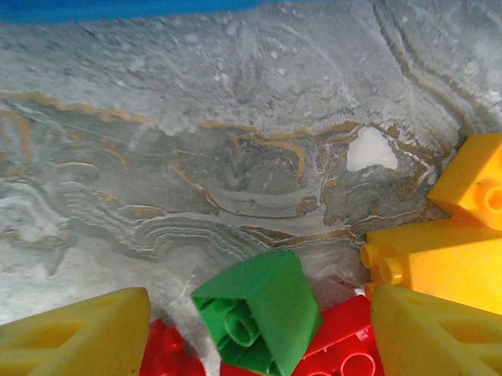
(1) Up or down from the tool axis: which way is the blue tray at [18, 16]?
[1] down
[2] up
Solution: [2] up
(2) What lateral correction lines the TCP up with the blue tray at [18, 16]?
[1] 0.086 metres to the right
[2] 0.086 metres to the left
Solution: [2] 0.086 metres to the left
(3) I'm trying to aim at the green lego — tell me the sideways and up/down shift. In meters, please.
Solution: 0.000 metres to the right; 0.003 metres down
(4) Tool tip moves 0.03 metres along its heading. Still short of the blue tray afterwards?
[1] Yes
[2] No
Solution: [1] Yes
